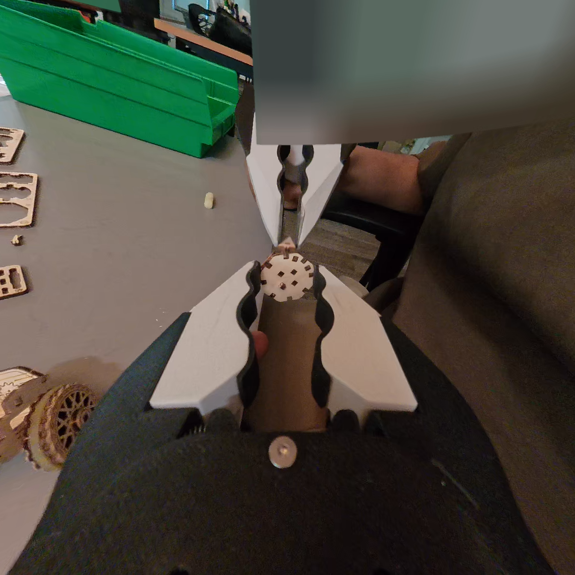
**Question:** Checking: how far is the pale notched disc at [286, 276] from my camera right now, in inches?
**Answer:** Approximately 5.6 in.

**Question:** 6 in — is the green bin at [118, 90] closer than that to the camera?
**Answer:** No.

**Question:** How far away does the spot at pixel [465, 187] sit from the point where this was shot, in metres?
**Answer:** Approximately 0.201 m.

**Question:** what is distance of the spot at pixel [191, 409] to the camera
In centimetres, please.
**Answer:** Approximately 6.2 cm.

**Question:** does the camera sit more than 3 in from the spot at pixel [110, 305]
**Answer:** Yes.

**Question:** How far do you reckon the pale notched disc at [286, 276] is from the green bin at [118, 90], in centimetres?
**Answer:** Approximately 39.0 cm.

